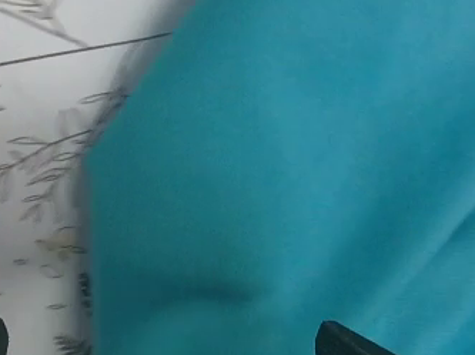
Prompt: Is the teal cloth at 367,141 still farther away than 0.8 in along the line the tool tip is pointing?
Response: yes

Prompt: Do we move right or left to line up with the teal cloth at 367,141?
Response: right

